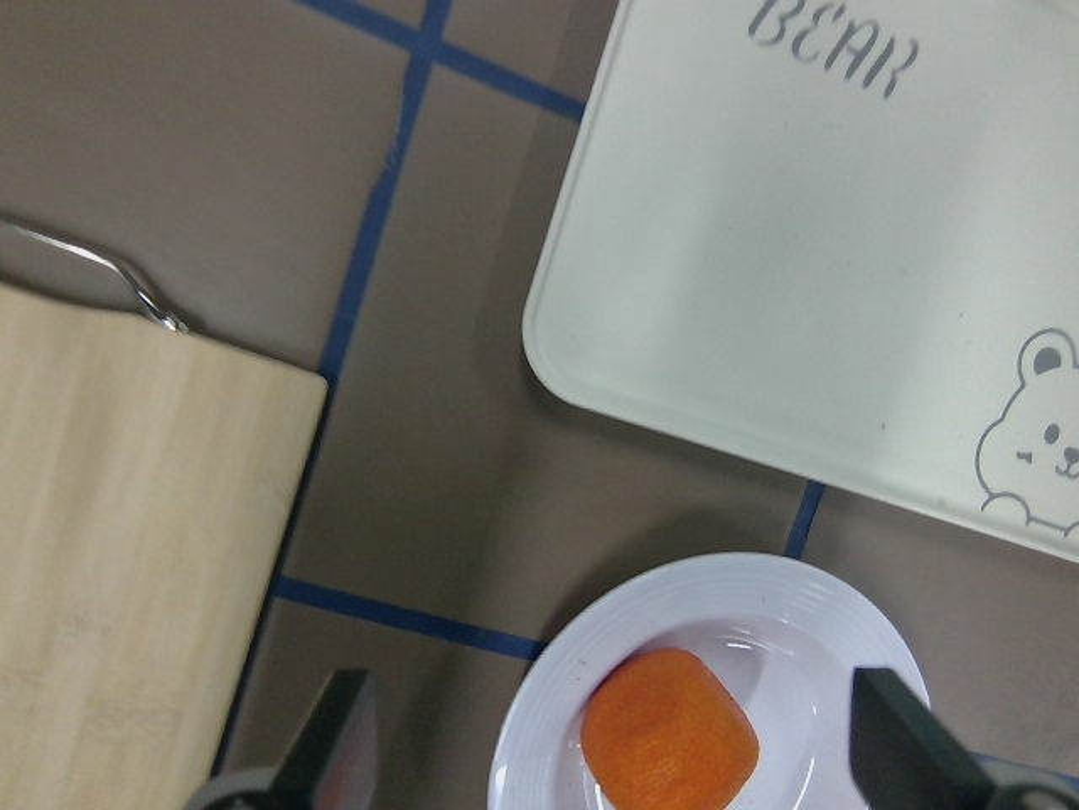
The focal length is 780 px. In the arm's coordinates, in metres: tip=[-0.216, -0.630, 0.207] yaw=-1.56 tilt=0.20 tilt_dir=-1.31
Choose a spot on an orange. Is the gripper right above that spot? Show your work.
Orange: at (668, 743)
Going straight down, the gripper lands at: (487, 506)
Gap right in the picture ≈ 0.067 m
Gap up in the picture ≈ -0.092 m
Picture right, in the arm's axes = (cos(yaw), sin(yaw)) = (cos(-1.56), sin(-1.56)) = (0.011, -1.000)
Picture up, in the arm's axes = (-sin(yaw), cos(yaw)) = (1.000, 0.011)
Move = gap right × picture right + gap up × picture up = 0.067 × (0.011, -1.000) + (-0.092) × (1.000, 0.011) = (-0.091, -0.068) m
New position = tip + move = (-0.216, -0.630) + (-0.091, -0.068) = (-0.307, -0.698) m
Distance to move = √((-0.091)² + (-0.068)²) = 0.114 m
Lined up (within 0.02 m)? 0.114 ≥ 0.02, so no
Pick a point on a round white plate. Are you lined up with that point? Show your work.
Round white plate: at (781, 631)
Going straight down, the gripper lands at: (487, 506)
Gap right in the picture ≈ 0.137 m
Gap up in the picture ≈ -0.064 m
Picture right, in the arm's axes = (cos(yaw), sin(yaw)) = (cos(-1.56), sin(-1.56)) = (0.011, -1.000)
Picture up, in the arm's axes = (-sin(yaw), cos(yaw)) = (1.000, 0.011)
Move = gap right × picture right + gap up × picture up = 0.137 × (0.011, -1.000) + (-0.064) × (1.000, 0.011) = (-0.062, -0.138) m
New position = tip + move = (-0.216, -0.630) + (-0.062, -0.138) = (-0.278, -0.768) m
Distance to move = √((-0.062)² + (-0.138)²) = 0.151 m
Lined up (within 0.02 m)? 0.151 ≥ 0.02, so no
